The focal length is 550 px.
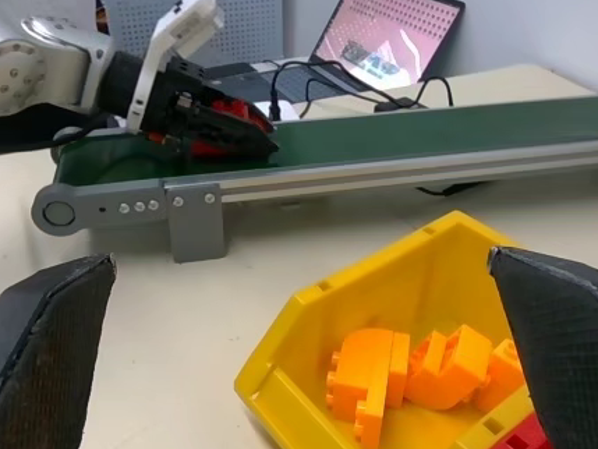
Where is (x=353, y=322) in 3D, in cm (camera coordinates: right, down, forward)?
(3.2, 5.9, 33.1)

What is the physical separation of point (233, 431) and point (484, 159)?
0.30m

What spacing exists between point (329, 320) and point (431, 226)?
0.313 feet

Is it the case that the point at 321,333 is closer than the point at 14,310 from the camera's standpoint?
No

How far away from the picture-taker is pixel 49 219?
15.68 inches

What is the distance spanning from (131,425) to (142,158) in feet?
0.72

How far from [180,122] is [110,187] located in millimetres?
76

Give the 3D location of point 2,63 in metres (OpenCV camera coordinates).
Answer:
(-0.202, -0.110, 0.352)

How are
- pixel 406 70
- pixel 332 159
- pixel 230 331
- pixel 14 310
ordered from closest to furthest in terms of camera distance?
pixel 14 310, pixel 230 331, pixel 332 159, pixel 406 70

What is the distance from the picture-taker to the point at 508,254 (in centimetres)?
10.3

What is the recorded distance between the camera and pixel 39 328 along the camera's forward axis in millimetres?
67

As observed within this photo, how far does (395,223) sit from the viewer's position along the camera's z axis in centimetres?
49.5

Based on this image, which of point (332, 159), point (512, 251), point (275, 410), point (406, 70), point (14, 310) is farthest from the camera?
point (406, 70)

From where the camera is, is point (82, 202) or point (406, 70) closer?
point (82, 202)

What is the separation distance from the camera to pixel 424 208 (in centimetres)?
51.9

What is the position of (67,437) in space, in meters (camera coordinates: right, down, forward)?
(-0.032, 0.029, 0.073)

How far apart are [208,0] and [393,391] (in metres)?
0.29

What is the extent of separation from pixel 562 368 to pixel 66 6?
953mm

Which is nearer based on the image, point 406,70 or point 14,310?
point 14,310

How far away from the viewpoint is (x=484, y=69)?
38.41 inches

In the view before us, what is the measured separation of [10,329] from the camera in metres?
0.07

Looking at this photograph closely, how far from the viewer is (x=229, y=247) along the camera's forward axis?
0.46 m

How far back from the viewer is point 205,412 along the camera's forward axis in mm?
328
